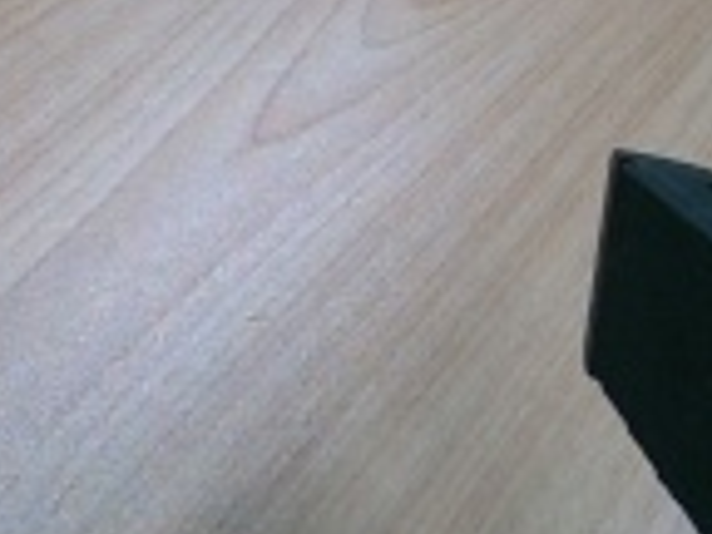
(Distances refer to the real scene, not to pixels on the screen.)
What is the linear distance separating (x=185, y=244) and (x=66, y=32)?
51mm

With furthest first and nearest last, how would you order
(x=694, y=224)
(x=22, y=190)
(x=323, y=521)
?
1. (x=22, y=190)
2. (x=323, y=521)
3. (x=694, y=224)

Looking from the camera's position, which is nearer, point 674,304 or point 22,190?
point 674,304

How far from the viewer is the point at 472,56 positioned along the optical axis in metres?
0.191

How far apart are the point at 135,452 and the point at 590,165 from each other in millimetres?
87

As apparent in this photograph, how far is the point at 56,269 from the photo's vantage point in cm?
15.3

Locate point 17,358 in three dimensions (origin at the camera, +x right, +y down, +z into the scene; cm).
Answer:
(-4.7, 1.3, 14.4)

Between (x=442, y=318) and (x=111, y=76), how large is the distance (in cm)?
6.9

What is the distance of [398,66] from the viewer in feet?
0.612

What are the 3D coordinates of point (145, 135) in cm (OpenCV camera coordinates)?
(-3.4, -2.1, 17.0)

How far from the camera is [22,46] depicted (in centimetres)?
17.8

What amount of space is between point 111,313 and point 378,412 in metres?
0.039

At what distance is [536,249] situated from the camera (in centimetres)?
16.8

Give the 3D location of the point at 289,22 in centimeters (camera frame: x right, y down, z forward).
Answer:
(-1.2, -4.4, 19.0)

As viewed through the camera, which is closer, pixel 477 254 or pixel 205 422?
pixel 205 422

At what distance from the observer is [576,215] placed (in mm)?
173

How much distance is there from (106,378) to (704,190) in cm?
8.3

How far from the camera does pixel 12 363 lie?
5.66 inches

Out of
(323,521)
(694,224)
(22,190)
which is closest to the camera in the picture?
(694,224)

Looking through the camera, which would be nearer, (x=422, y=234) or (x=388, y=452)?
(x=388, y=452)

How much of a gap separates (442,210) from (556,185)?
0.020m

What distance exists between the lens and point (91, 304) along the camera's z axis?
0.495 ft

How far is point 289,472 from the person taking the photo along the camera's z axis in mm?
141
